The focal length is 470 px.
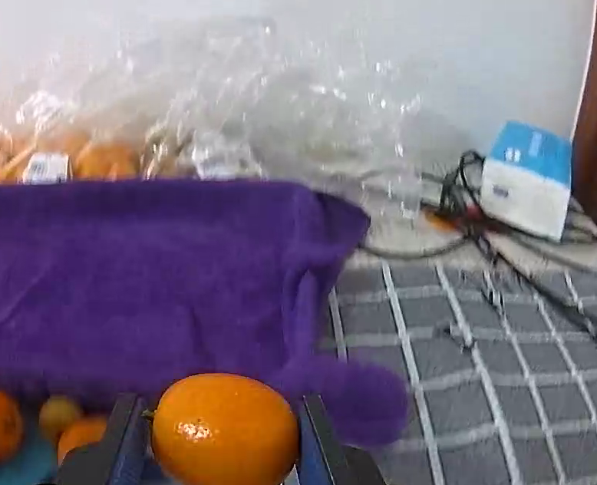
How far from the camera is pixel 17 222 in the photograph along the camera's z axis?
1.212 ft

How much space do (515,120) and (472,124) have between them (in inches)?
2.45

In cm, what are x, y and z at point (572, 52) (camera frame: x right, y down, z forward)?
(35.1, -24.0, 48.6)

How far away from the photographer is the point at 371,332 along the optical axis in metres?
0.303

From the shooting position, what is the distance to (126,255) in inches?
13.76

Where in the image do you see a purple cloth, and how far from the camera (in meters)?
[103, 280], 0.324 meters

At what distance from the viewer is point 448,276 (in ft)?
1.131

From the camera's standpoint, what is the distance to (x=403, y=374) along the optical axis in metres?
0.275

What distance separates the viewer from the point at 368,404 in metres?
0.230

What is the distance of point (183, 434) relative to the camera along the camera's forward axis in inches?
3.80

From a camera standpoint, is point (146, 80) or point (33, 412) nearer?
point (33, 412)

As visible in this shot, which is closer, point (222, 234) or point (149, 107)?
point (222, 234)

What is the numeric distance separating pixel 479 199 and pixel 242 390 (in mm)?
408

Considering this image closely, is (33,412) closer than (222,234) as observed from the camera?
Yes

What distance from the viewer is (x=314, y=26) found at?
1.544ft

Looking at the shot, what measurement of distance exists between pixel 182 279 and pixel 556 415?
0.890 ft

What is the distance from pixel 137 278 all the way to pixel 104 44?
29.3 centimetres

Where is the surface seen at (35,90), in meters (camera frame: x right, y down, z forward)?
(-0.268, -0.168, 0.425)
